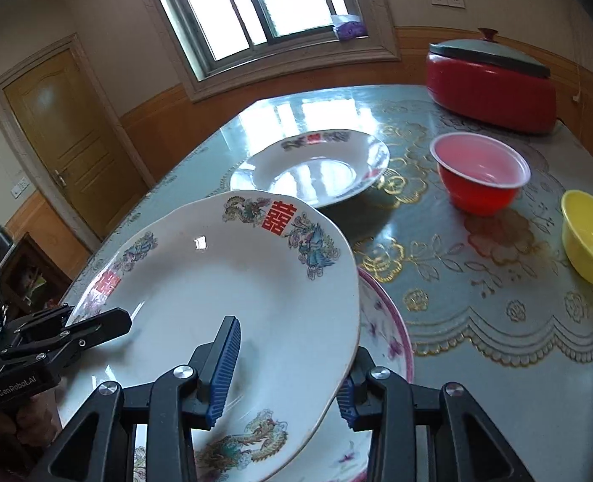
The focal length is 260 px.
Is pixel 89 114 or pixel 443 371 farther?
pixel 89 114

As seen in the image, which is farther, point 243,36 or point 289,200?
point 243,36

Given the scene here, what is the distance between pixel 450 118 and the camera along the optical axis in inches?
16.00

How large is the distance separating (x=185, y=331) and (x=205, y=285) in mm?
35

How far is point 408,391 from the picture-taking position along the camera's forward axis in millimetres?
65

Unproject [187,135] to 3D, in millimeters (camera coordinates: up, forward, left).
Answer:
(875, 1852, 874)

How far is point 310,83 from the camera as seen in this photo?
1268mm

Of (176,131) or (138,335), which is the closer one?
(138,335)

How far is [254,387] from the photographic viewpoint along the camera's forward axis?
10.8 cm

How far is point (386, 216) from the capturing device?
0.867 ft

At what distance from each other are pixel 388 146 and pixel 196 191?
337 mm

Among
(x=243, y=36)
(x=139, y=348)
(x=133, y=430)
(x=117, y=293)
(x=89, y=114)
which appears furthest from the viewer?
(x=89, y=114)

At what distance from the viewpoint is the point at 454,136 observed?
247mm

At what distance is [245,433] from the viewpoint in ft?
0.268

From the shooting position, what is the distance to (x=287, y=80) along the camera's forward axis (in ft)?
4.244

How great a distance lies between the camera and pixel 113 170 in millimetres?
2048

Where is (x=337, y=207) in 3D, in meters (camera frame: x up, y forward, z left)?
(0.038, 0.295, -0.047)

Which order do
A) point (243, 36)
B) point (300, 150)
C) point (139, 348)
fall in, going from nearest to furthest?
point (139, 348), point (300, 150), point (243, 36)

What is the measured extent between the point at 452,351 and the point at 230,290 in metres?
0.165

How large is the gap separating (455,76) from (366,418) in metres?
0.547

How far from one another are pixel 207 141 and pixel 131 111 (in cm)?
199.0

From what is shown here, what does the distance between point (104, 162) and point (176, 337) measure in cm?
269.0

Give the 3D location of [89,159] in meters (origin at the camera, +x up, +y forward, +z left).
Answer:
(0.820, 1.792, 1.958)
